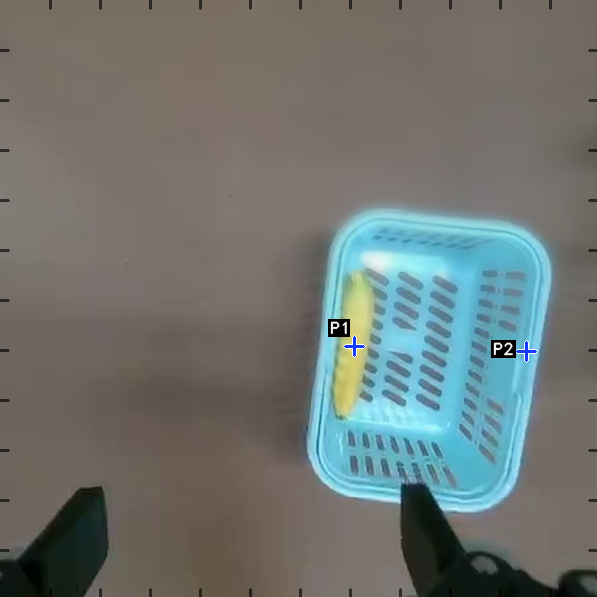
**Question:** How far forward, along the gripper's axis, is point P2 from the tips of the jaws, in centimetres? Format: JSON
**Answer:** {"estimate_cm": 30.5}

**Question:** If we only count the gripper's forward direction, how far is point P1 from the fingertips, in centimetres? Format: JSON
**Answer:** {"estimate_cm": 42.0}

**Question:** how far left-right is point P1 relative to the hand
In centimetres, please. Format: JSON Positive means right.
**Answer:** {"right_cm": 8.6}

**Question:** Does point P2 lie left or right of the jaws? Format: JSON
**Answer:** {"estimate": "right"}

